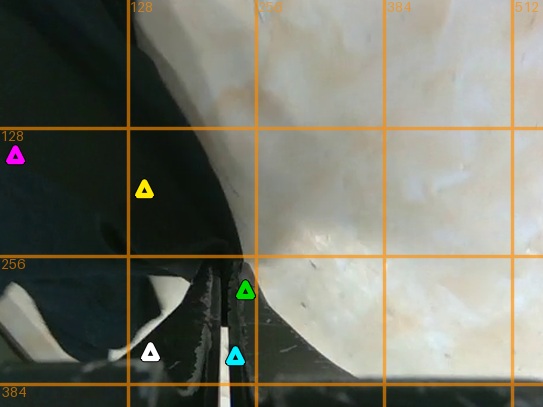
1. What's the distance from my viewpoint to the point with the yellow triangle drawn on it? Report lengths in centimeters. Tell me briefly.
Roughly 15.4 centimeters.
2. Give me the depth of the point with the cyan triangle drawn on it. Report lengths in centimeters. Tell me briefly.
Roughly 8.3 centimeters from the viewpoint.
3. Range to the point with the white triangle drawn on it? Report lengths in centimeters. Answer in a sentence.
It's about 8.3 centimeters away.
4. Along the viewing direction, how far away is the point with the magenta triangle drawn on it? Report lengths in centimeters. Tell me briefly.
Depth: 14.0 centimeters.
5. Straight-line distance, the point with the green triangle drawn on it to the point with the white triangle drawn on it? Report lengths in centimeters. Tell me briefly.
Looks like 4.0 centimeters.
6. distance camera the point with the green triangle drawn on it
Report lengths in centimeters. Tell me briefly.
Estimated at 12.0 centimeters.
